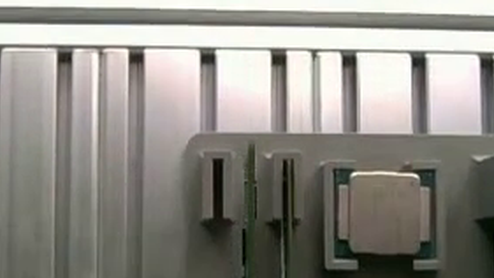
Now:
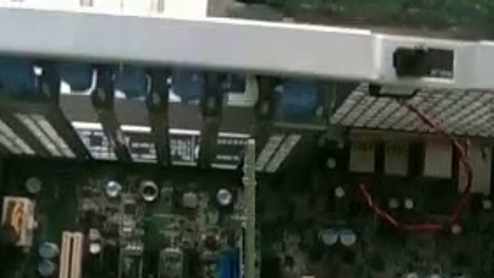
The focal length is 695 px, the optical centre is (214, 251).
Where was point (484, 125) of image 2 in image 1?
out of view
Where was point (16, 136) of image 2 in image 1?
out of view
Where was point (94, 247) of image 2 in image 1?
out of view
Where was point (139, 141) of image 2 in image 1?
out of view
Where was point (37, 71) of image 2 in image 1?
out of view
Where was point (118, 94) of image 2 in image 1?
out of view
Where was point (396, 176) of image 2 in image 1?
out of view
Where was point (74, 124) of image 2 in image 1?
out of view
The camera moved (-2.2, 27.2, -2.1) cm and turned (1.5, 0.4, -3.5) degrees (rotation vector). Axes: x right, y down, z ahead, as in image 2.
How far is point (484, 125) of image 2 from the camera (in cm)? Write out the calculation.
Same point in image 1: out of view, so can't triangulate
Depth by eye ≈ 32.0 cm
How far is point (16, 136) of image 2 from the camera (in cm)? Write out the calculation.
Same point in image 1: out of view, so can't triangulate
Depth by eye ≈ 31.1 cm
